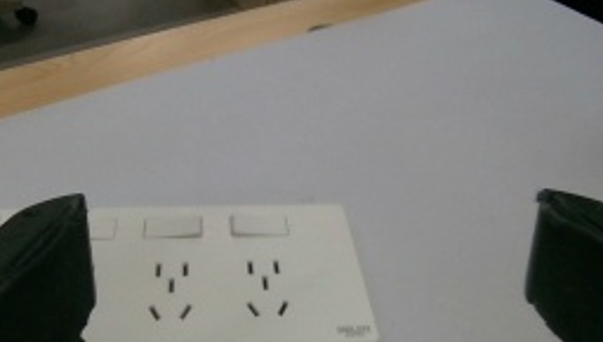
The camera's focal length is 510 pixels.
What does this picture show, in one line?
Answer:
A wrist-camera view of a white multi-socket power strip on a light grey tabletop, between dark gripper fingers.
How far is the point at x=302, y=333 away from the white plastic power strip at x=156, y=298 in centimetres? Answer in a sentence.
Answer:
I'd say 6.8 centimetres.
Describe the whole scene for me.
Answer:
A white power strip with sockets and rocker switches lies on a pale grey surface with a wood-coloured edge. Two black gripper fingers show at the left and right sides of the view. Past the edge there's a darker area, with something dark at the top left.
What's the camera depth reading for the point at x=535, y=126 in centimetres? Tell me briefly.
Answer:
40.9 centimetres, roughly.
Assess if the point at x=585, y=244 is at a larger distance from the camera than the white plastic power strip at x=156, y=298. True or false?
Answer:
False.
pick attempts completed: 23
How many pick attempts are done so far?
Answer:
23 pick attempts are done.
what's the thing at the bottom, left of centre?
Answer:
It's a white power strip with sockets and switches.
